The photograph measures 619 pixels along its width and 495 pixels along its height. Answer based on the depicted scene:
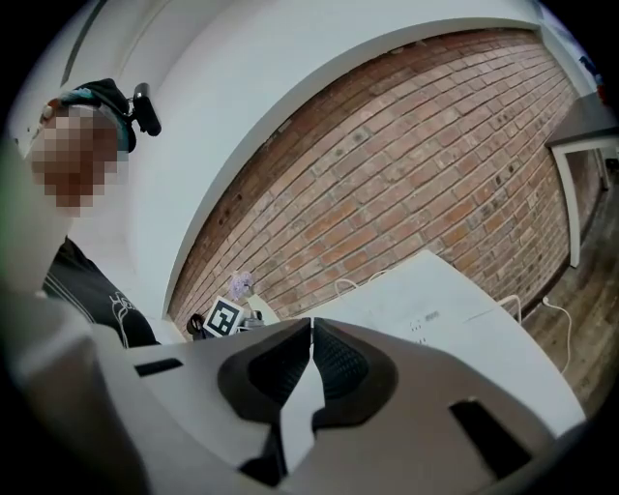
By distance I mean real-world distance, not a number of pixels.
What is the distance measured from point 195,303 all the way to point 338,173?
1521mm

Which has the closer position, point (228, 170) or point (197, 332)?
point (228, 170)

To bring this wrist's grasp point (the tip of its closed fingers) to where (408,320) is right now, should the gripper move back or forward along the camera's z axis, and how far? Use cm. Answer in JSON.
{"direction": "forward", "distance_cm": 15.0}

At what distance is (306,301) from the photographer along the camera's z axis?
659 mm

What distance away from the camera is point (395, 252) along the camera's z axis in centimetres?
48.5

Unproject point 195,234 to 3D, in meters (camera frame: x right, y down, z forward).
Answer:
(-0.680, -0.076, 0.732)

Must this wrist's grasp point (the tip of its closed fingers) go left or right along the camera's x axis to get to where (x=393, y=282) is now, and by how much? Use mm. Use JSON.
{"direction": "right", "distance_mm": 266}

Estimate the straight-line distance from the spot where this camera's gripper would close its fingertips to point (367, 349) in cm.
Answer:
5.6

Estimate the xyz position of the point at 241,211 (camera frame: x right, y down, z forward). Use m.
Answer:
(-0.339, -0.176, 0.662)

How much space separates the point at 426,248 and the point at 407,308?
28.2cm

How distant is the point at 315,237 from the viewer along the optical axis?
569 mm

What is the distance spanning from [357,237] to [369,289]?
0.192m

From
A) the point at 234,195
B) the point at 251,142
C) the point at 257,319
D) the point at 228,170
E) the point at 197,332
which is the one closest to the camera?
the point at 257,319

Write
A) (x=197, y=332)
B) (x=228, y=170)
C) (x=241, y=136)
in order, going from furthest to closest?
(x=197, y=332), (x=228, y=170), (x=241, y=136)

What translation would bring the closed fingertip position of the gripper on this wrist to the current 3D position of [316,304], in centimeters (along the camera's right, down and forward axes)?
(3.3, 20.8, 53.8)

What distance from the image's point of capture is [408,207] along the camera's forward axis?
0.436m

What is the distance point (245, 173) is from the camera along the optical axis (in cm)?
60.7

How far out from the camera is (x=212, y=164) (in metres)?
0.481

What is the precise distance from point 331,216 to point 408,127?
17.09 inches

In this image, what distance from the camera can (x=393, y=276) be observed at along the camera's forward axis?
452 mm

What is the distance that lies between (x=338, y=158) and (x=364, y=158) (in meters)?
0.092

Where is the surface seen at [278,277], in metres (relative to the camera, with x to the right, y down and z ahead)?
(-0.157, 0.146, 0.679)

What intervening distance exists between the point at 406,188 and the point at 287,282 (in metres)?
0.617

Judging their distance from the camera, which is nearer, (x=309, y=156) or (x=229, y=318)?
(x=229, y=318)

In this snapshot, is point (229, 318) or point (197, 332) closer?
point (229, 318)

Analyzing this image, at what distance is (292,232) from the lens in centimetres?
59.6

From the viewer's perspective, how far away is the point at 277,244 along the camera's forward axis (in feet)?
2.084
